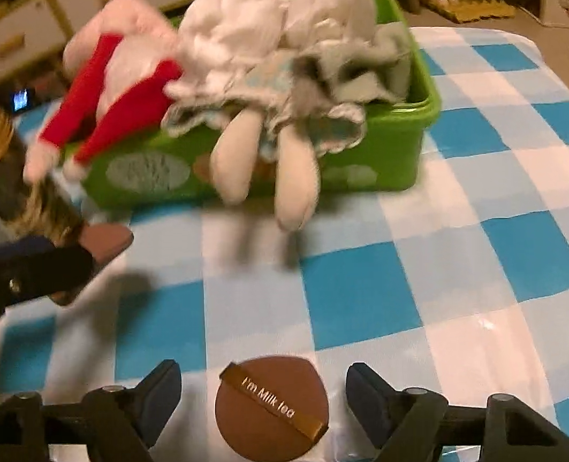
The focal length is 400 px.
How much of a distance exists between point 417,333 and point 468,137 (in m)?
0.16

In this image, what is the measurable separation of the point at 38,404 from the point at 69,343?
0.17m

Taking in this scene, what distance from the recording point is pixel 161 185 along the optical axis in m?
0.26

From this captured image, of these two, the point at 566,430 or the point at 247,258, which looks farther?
the point at 247,258

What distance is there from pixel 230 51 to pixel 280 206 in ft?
0.34

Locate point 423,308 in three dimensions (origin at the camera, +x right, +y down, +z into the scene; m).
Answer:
(0.071, 0.038, 0.192)

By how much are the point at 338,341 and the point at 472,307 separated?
73 millimetres

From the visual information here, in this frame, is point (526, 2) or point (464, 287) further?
point (526, 2)

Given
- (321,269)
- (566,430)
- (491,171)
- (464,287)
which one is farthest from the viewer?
(491,171)

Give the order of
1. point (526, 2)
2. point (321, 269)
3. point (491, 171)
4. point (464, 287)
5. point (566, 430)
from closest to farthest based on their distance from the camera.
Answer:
point (566, 430) < point (464, 287) < point (321, 269) < point (491, 171) < point (526, 2)

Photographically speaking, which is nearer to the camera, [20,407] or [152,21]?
[20,407]

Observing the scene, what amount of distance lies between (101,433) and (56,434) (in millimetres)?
16

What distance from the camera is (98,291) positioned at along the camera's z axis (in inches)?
9.34

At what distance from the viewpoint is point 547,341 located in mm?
166

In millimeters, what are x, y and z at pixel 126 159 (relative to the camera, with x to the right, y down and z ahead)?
(-98, -47, 235)

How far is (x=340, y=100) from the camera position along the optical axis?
0.590ft

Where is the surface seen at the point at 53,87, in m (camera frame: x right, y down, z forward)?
(-0.755, -0.503, 1.112)

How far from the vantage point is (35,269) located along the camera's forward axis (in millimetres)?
127

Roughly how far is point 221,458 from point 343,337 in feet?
0.27

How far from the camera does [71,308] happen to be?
0.23 m

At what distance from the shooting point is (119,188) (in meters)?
0.26

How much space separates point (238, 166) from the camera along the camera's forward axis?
16.4cm

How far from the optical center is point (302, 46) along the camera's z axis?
20.5cm
